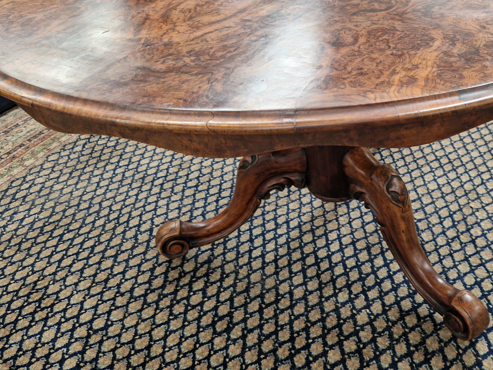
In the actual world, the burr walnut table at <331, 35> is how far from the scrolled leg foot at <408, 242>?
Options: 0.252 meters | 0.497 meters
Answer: 0.497 meters
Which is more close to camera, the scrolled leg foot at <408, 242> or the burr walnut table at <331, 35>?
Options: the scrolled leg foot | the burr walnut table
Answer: the burr walnut table
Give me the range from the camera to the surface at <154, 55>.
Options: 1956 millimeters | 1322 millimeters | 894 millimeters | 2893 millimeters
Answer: 894 millimeters
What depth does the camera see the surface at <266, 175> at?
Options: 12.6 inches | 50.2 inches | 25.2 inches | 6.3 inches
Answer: 50.2 inches
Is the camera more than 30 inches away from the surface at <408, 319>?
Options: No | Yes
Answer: Yes
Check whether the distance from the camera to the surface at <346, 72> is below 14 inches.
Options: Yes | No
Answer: No
